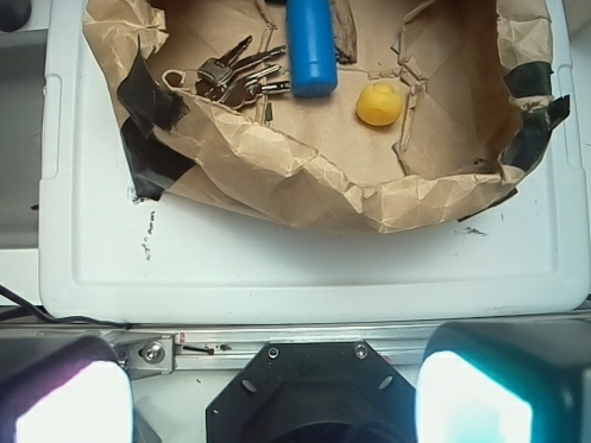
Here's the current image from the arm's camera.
1. Ignore everything else; how wide is the yellow duck (centimeters)?
roughly 3.4 centimetres
2. From where the camera stands, is the brown paper bowl or the yellow duck closer?
the brown paper bowl
3. Estimate how far from the lens the blue bottle is. Measure in centimeters.
roughly 27.2 centimetres
4. dist the brown paper bowl located at x=258, y=162 to the blue bottle located at x=312, y=21 (centimeters)?
roughly 14.9 centimetres
